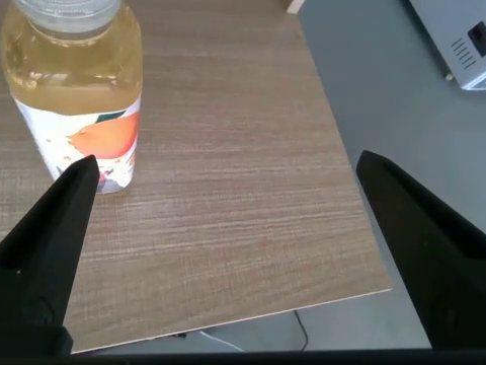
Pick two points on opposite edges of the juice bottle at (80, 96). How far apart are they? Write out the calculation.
Real span ≈ 5.8 cm
Edges: (12, 96), (140, 96)
Apparent span = 140 - 12 = 128 px
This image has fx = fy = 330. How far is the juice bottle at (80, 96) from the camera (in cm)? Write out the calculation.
Depth = focal length · real span / apparent span = 330 · 5.8 / 128 = 15.0 cm
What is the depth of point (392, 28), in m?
1.73
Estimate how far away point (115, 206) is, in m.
0.27
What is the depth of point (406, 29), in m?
1.75
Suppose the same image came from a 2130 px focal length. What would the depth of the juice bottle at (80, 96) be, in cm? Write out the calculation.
Depth = focal length · real span / apparent span = 2130 · 5.8 / 128 = 96.5 cm
